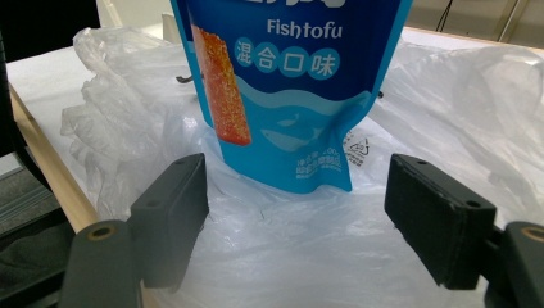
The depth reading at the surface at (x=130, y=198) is two hundred thirteen millimetres.
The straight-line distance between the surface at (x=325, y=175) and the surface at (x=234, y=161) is seventy-two millimetres.
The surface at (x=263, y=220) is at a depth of one hundred ninety millimetres.
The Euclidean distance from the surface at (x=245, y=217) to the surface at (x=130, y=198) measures ninety-three millimetres.
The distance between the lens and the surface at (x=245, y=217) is one hundred ninety-two millimetres.
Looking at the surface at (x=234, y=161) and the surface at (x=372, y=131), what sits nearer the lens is the surface at (x=234, y=161).
